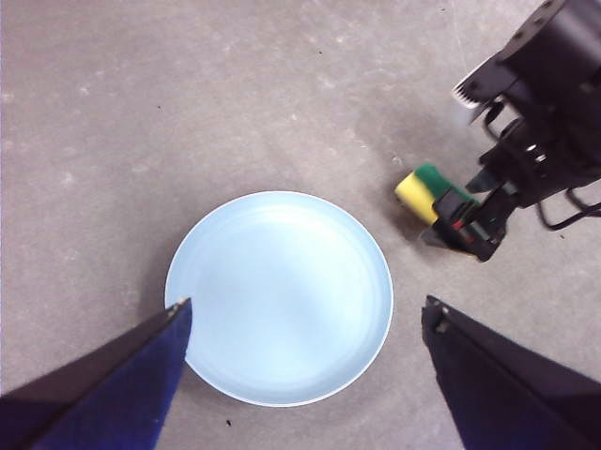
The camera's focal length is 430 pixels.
(1) Which way, left or right, would I slide the gripper in a photo edit to move it toward the sponge?
Solution: right
(2) From the middle of the image, which direction, right or left, should a sideways sweep go so that it reaches the border having never met the sponge?
Solution: left
